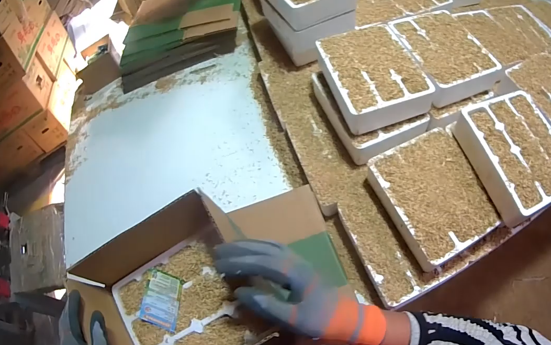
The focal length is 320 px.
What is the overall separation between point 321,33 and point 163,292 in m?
0.67

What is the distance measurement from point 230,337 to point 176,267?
5.07 inches

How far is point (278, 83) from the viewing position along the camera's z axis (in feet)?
2.83

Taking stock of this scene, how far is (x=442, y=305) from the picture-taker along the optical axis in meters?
1.19

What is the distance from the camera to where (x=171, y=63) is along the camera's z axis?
1054mm

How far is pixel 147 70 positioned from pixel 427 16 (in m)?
0.94

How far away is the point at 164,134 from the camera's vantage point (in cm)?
96.5

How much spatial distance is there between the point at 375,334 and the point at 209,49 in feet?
3.26

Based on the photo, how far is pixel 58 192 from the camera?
203.2cm

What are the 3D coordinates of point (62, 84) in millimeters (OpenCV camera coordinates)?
(-1859, -646, 2230)

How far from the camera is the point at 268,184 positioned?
0.79m

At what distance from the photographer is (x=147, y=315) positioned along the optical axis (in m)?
0.43

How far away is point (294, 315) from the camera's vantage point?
288mm

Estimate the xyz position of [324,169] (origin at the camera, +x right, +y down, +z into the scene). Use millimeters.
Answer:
(107, -6, 702)

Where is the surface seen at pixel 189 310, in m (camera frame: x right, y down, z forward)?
(-0.134, 0.199, 0.430)

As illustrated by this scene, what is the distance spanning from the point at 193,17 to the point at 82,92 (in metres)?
0.62

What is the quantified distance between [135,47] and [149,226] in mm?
644

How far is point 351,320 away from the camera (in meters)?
0.30
